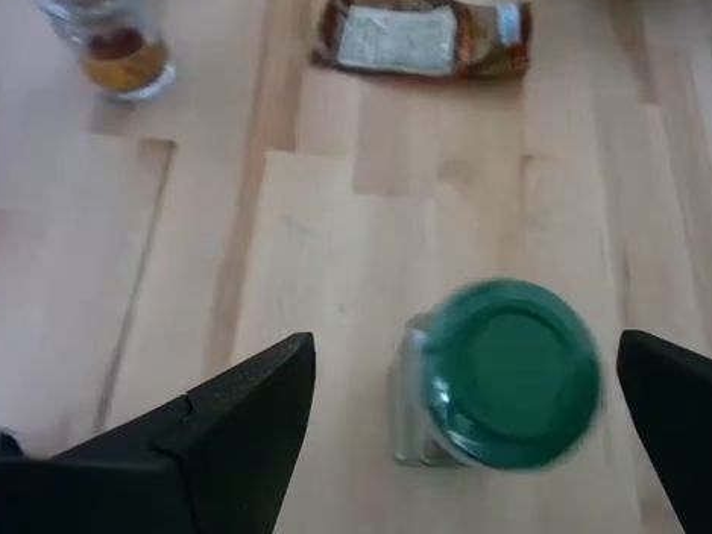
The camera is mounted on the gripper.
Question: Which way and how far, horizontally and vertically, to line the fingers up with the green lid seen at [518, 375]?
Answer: Right: 1.1 centimetres, down: 0.6 centimetres.

